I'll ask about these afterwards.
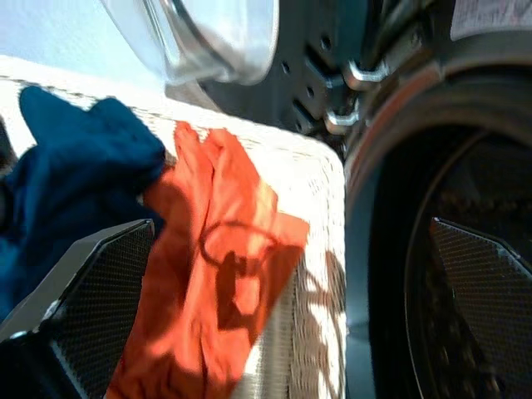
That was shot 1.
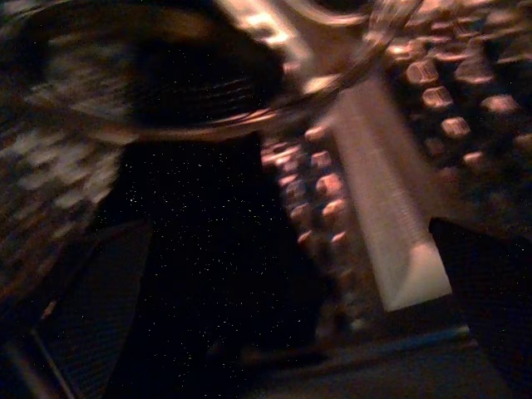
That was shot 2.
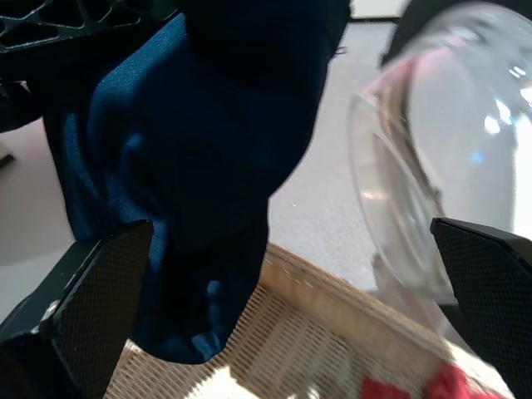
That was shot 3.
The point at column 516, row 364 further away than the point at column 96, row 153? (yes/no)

No

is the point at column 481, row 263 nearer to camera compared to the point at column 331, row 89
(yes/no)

Yes

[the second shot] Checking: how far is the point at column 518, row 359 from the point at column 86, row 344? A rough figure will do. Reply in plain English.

Around 10 centimetres, point to point.

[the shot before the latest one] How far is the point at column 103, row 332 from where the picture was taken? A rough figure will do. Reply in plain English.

Approximately 8 centimetres.

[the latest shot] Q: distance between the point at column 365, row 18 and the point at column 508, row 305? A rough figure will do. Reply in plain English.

Straight line: 180 centimetres.

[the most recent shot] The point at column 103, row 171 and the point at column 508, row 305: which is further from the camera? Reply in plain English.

The point at column 103, row 171, it's more distant.

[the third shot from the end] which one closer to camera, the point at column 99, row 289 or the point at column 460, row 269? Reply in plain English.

The point at column 99, row 289, by the look of it.

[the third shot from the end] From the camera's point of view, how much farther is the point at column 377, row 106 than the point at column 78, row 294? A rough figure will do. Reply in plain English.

It's 15 centimetres deeper.

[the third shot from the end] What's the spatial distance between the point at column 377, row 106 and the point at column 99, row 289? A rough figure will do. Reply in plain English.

Straight line: 20 centimetres.

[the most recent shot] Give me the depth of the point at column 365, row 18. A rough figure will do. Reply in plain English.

I'd estimate 157 centimetres.

